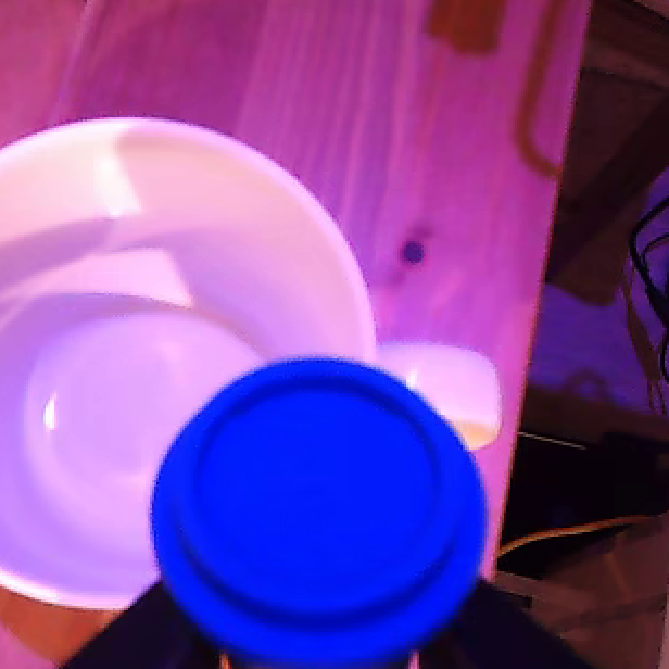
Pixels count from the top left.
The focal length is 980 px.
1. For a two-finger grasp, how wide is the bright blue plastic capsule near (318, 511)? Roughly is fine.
The estimated width of the bright blue plastic capsule near (318, 511) is 1 inch.
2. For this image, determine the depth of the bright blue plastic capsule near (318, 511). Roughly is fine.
The bright blue plastic capsule near (318, 511) has a depth from the camera of 3 inches.
